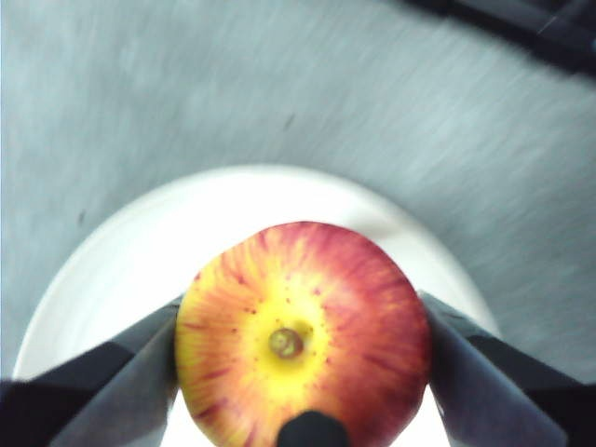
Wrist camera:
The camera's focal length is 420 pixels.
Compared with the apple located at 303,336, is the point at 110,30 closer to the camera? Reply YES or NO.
NO
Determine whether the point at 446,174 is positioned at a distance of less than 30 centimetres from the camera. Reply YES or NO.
YES
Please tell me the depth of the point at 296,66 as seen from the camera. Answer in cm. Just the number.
22.9
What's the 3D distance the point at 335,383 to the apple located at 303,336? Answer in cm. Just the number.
1.2
